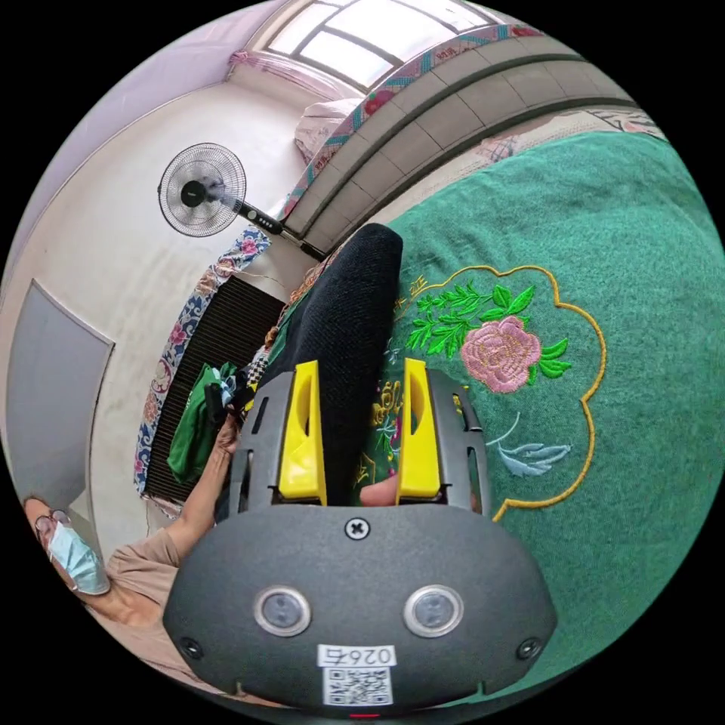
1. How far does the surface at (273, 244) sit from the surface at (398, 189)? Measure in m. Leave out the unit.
1.11
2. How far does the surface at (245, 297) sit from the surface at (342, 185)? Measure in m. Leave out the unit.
1.01
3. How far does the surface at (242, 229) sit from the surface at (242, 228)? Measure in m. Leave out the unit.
0.02
